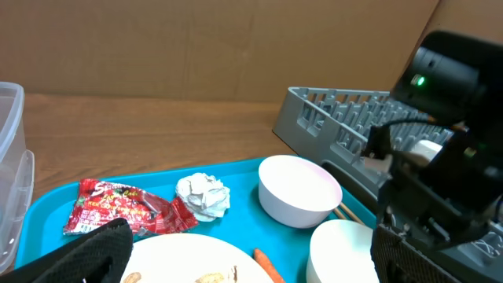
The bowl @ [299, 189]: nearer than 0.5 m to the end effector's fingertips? yes
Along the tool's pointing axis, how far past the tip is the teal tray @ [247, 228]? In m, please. I'd say 0.170 m.
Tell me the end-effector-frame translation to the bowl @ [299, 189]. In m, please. The fingertips will meet the bowl @ [299, 189] after a gripper-frame move of 0.064 m right, 0.136 m down and 0.211 m forward.
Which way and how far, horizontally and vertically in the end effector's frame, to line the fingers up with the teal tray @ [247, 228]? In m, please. Move the gripper 0.006 m left and 0.167 m down.
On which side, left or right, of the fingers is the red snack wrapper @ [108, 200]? Easy: left.
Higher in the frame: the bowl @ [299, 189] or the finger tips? The bowl @ [299, 189] is higher in the frame.
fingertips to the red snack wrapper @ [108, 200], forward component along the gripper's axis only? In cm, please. Close to 15.2 cm.
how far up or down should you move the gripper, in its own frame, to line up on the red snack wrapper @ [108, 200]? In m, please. It's 0.109 m down in the gripper's frame.
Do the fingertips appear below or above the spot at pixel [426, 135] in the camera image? The fingertips appear below the spot at pixel [426, 135] in the camera image.
